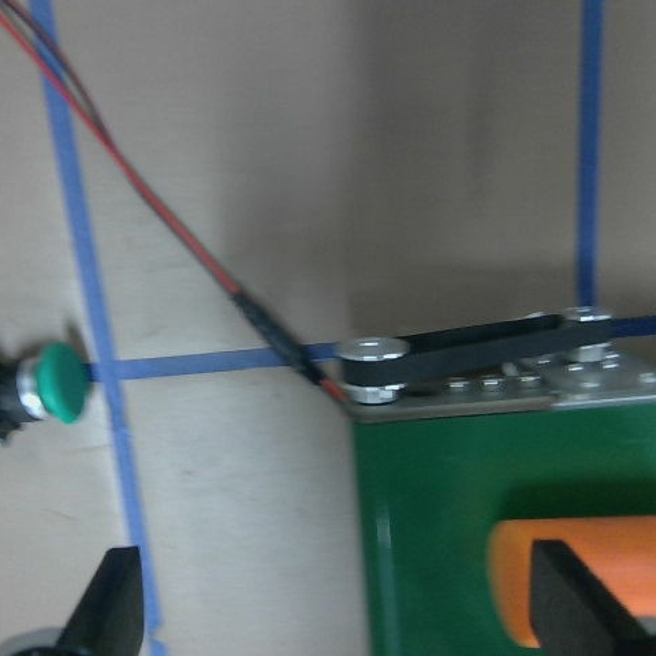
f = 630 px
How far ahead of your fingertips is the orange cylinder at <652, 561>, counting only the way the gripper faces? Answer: 0.068 m
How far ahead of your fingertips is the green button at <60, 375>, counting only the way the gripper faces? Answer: 0.128 m
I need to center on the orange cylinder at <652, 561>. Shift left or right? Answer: Right
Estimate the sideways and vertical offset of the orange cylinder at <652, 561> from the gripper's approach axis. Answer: Right by 0.123 m, then down by 0.035 m
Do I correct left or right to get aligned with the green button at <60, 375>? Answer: Left
